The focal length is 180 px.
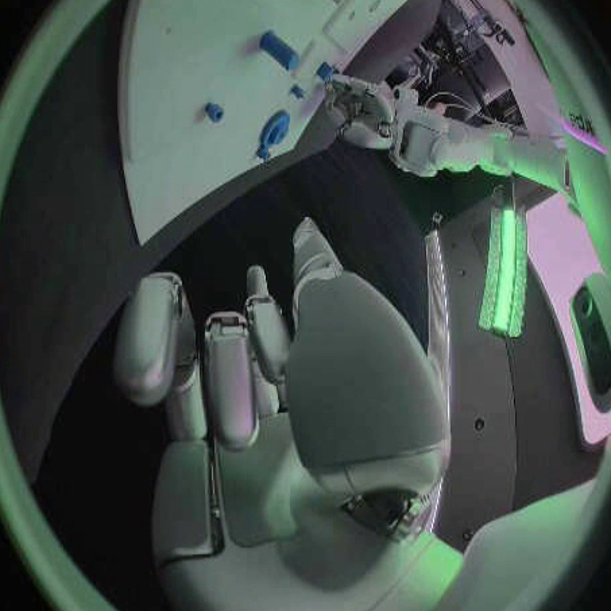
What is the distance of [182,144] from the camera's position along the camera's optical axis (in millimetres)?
130

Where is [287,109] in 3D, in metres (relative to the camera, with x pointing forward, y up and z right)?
(0.241, 0.270, -0.031)

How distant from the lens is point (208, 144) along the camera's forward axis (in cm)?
16.5

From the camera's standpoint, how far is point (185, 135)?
0.124 m

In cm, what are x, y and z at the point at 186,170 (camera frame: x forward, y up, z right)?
(16.6, 12.9, -14.2)

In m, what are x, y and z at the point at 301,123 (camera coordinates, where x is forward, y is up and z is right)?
(0.327, 0.327, -0.010)

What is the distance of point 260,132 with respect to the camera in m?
0.239

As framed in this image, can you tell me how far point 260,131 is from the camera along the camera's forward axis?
0.235 meters

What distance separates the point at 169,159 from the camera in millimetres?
128

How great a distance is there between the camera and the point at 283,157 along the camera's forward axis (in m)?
0.430

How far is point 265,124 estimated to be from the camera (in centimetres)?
22.9

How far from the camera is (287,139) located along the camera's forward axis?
0.345m
